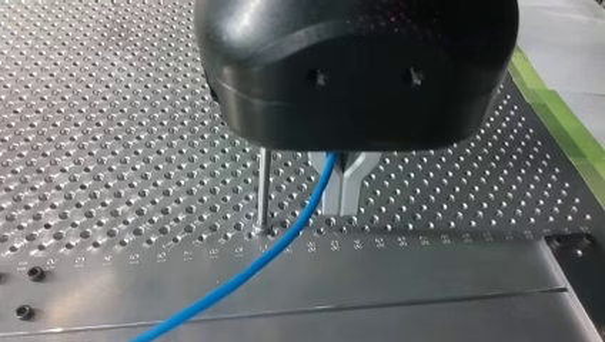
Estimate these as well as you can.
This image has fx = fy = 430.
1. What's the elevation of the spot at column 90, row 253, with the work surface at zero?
0.0 cm
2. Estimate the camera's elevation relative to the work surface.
30.6 cm
